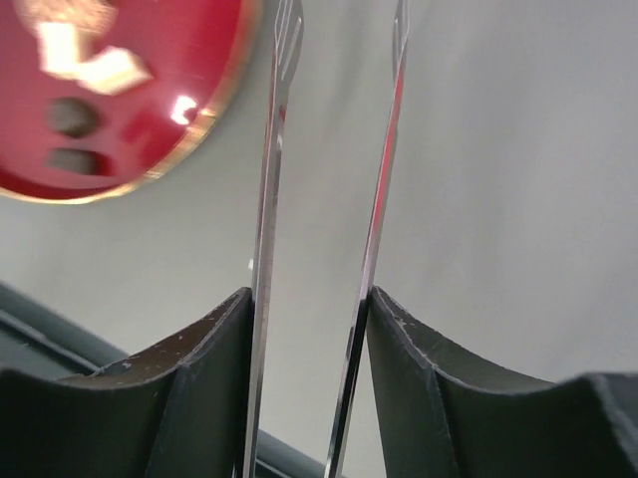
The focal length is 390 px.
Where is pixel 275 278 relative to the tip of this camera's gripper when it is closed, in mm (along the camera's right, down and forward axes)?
(-29, 7, 144)

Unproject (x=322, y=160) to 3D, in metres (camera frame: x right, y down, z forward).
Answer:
(0.003, -0.058, 0.278)

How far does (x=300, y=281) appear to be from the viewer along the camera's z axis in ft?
0.955

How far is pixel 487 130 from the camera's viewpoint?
0.261 meters

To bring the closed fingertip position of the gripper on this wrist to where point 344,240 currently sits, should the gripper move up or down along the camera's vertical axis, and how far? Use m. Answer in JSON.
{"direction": "up", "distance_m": 0.022}

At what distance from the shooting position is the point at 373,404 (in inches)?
11.70

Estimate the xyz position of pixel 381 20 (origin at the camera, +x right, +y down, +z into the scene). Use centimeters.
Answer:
(4.2, -15.0, 26.2)

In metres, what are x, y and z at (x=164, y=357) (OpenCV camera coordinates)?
(-0.032, 0.024, 0.081)

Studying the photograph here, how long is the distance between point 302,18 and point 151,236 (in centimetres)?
19.5

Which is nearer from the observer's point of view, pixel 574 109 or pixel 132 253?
pixel 574 109

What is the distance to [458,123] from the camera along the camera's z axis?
0.863ft

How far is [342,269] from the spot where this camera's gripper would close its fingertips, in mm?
138

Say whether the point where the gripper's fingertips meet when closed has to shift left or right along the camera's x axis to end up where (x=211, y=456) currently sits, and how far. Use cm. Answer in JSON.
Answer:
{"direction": "left", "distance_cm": 2.0}

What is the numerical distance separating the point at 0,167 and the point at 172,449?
34.5 cm

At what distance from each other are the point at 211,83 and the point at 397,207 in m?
0.159

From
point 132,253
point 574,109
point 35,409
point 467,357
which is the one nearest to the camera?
point 35,409

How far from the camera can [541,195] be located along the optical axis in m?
0.261

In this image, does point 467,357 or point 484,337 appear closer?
point 467,357

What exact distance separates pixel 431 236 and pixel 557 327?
0.356ft

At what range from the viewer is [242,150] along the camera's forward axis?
0.285 m

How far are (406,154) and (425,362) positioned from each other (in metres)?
0.213

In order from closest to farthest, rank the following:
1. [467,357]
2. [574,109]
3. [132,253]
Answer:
[467,357] < [574,109] < [132,253]

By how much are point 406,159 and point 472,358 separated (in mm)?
206

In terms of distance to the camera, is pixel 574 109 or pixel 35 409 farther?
pixel 574 109

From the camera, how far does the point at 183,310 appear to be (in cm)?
30.7

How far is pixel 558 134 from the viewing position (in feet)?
0.837

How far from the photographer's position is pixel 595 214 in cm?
25.8
